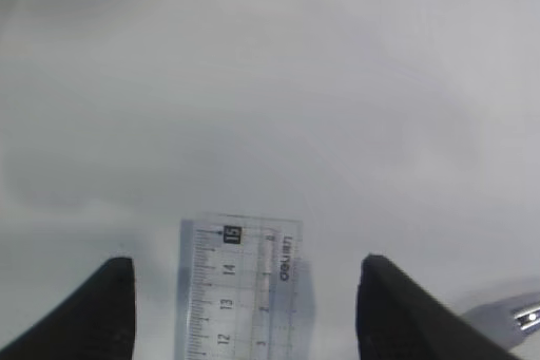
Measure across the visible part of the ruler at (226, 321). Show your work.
Real size ≈ 3.3 cm
Edge pixels: (186, 320), (292, 324)
Size in the image = √((292 − 186)² + (324 − 320)²) = 106 px
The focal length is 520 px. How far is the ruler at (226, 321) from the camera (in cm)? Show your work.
Distance = focal length × real size / size in the image = 520 × 3.3 / 106 = 16.2 cm
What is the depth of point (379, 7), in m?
0.16
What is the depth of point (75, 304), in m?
0.10
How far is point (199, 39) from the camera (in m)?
0.17
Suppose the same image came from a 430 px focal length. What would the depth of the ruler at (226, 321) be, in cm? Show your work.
Distance = focal length × real size / size in the image = 430 × 3.3 / 106 = 13.4 cm
